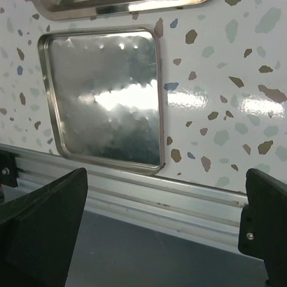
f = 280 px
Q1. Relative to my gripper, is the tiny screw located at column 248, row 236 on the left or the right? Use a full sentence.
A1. The tiny screw located at column 248, row 236 lies to the gripper's right.

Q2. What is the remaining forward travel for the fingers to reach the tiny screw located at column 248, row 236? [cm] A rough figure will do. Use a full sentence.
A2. Along the tool axis, the tiny screw located at column 248, row 236 sits beyond the tool tip by 5 cm.

